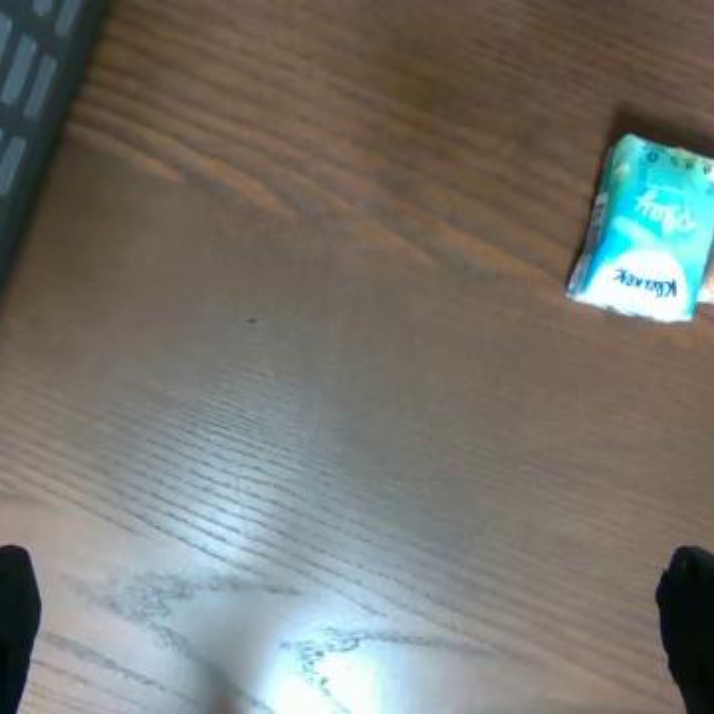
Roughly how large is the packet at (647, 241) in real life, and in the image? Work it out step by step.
Real size ≈ 7.5 cm
Edges: (626, 314), (674, 149)
Size in pixels = √((674 - 626)² + (314 - 149)²) = 172 px
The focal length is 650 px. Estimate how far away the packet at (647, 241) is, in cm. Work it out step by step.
Distance = focal length · real size / size in pixels = 650 · 7.5 / 172 = 28.3 cm
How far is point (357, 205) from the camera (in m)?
0.319
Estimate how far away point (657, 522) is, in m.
0.327
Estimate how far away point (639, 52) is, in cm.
30.9
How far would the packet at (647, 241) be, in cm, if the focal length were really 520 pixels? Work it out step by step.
Distance = focal length · real size / size in pixels = 520 · 7.5 / 172 = 22.7 cm
